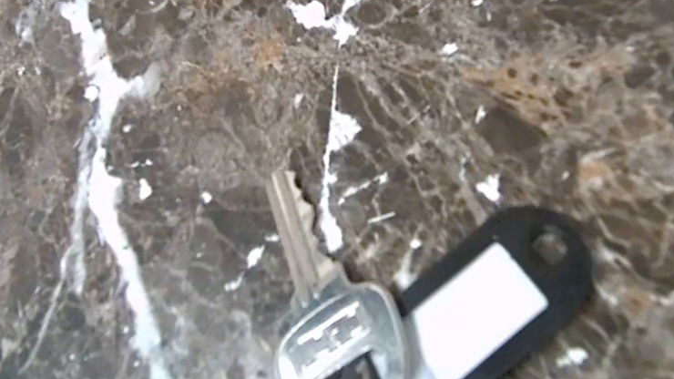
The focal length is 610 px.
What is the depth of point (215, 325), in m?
0.12
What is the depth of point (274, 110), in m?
0.15
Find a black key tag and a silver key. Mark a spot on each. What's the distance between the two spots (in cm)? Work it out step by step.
Black key tag: pixel (491, 302), depth: about 10.4 cm
Silver key: pixel (352, 324), depth: about 11.0 cm
Difference across the image: about 2.5 cm
Depth difference = 11.0 - 10.4 = 0.6 cm
Straight-line distance = sqrt(difference across the image^2 + depth difference^2) = sqrt(2.5^2 + 0.6^2) = 2.6 cm
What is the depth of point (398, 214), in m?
0.12
